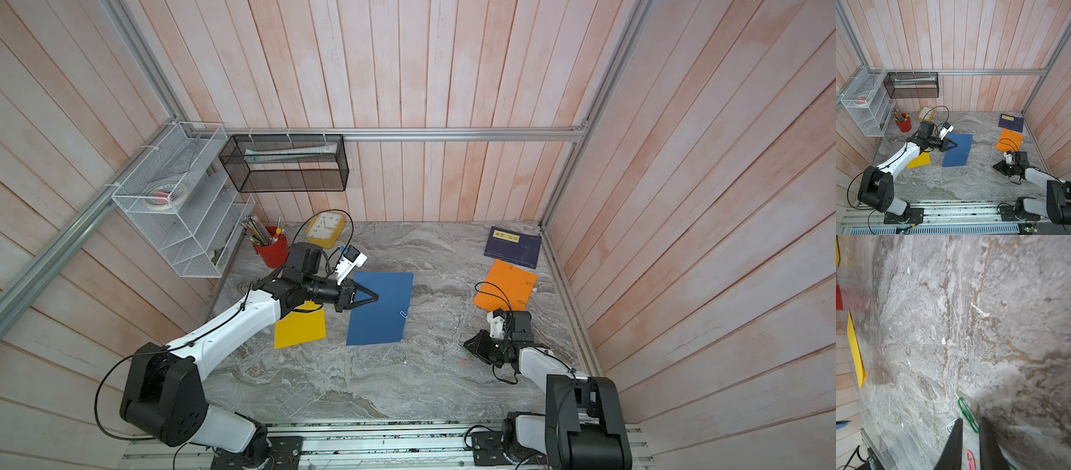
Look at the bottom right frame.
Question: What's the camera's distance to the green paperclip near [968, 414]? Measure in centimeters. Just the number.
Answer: 10.7

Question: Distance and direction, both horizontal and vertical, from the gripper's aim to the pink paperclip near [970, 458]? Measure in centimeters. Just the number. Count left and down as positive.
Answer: (0.2, 4.0)

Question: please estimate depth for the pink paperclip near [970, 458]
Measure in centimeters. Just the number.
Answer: 11.3

